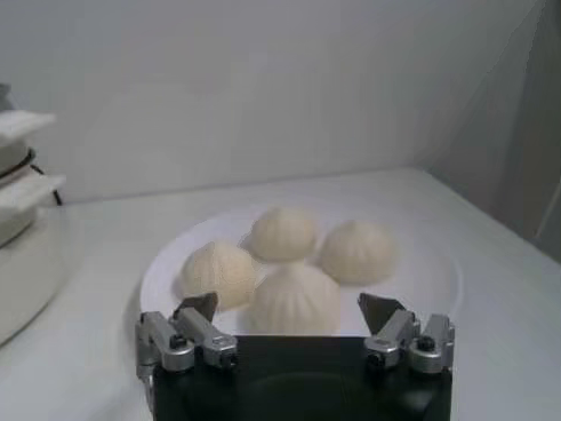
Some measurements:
Q: For this image, determine the depth of the baozi seen at [290, 295]. Give it in meters.
A: roughly 0.320 m
Q: Need depth of the spot at [203, 49] from the camera. Give it in meters.
A: roughly 0.570 m
Q: Okay, the spot at [286, 126] versus the spot at [349, 306]: which one's closer to the camera?
A: the spot at [349, 306]
Q: Does the spot at [287, 182] fall at a range of less than 0.33 m from the camera? Return a boolean.
A: false
